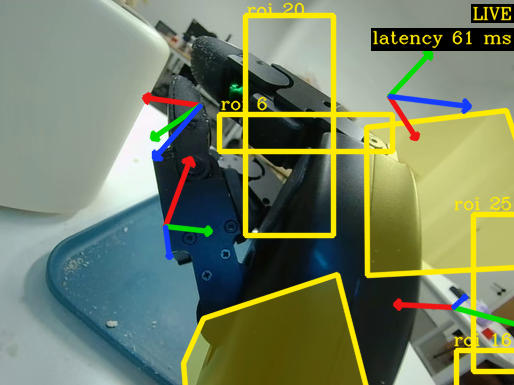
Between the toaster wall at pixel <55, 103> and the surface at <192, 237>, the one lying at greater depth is the toaster wall at pixel <55, 103>.
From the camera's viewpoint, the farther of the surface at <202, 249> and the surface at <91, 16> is the surface at <91, 16>.
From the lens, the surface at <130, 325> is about 14.0 cm away.
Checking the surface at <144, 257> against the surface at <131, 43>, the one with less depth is the surface at <131, 43>.
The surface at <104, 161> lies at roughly 16.6 cm from the camera.
